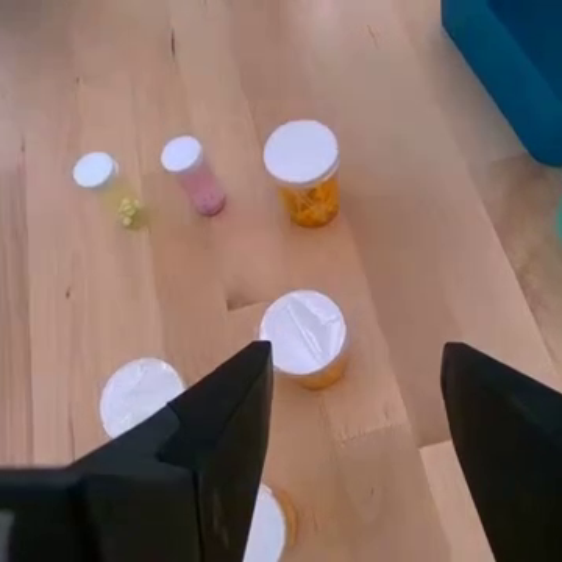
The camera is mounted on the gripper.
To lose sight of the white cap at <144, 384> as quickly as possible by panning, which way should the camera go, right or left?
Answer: Right
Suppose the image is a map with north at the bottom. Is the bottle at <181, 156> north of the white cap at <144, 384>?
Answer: No
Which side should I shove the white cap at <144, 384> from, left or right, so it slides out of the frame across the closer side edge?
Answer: Right
